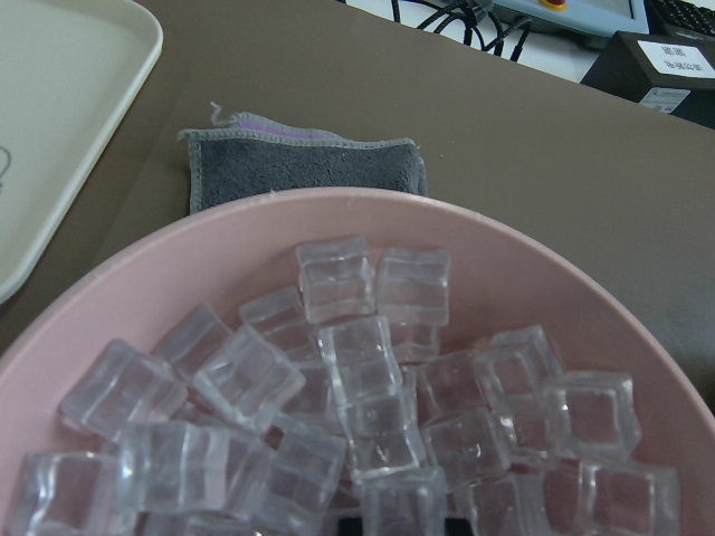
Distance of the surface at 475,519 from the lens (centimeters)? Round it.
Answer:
Estimated at 16 cm.
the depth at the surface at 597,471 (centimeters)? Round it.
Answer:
16 cm or so.
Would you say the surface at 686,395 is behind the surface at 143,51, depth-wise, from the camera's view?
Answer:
No.
